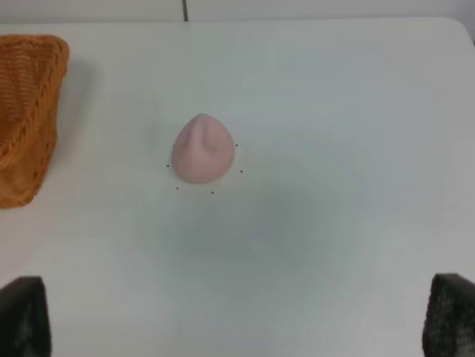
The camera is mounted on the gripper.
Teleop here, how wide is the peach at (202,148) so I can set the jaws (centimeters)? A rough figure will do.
Approx. 6 cm.
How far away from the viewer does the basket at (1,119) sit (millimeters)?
Approx. 564 mm.
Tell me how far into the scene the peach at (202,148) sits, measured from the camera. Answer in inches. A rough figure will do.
Approx. 19 in.
